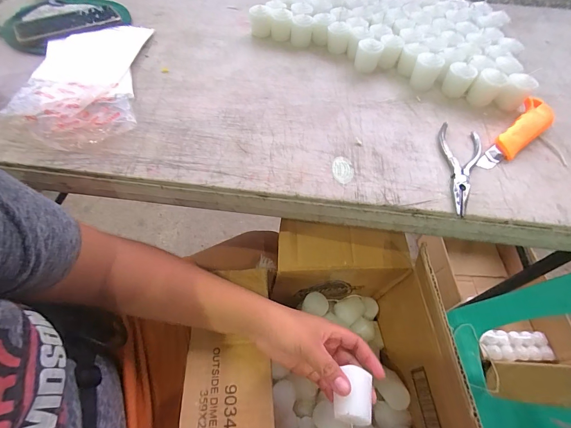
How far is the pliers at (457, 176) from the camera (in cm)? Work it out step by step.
Edge pixels: (442, 124), (464, 214)
True span across the view ≈ 11.6 cm
Span in pixels = √((464 - 442)² + (214 - 124)²) = 93 px
Focal length ≈ 310 px
Distance from the camera = focal length · true span / span in pixels = 310 · 11.6 / 93 = 38.7 cm
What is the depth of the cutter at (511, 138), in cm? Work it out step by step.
Edge pixels: (540, 99), (485, 169)
True span across the view ≈ 12.2 cm
Span in pixels = √((540 - 485)² + (169 - 99)²) = 89 px
Distance from the camera = focal length · true span / span in pixels = 310 · 12.2 / 89 = 42.5 cm
